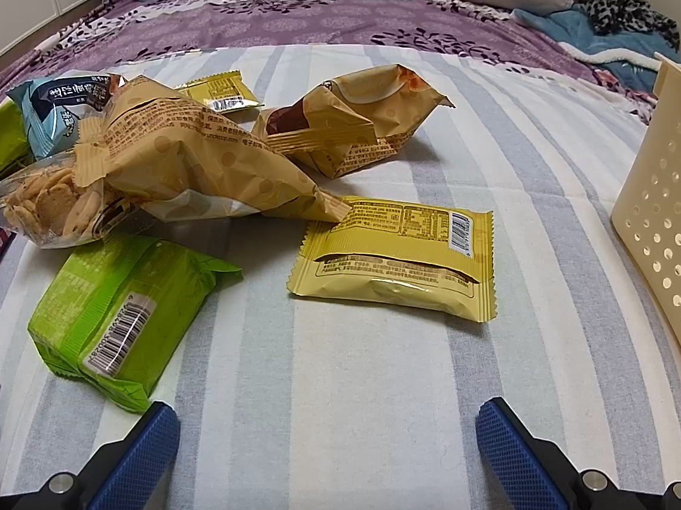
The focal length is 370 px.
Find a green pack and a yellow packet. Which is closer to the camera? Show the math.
Green pack: pixel (123, 312), depth: about 10.6 cm
Yellow packet: pixel (398, 258), depth: about 13.1 cm
Depths: 10.6 < 13.1
Closer to the camera: green pack
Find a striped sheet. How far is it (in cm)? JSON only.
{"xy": [329, 503], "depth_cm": 9.5}
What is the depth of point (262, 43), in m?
0.519
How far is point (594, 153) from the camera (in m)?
0.211
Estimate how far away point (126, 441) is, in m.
0.082
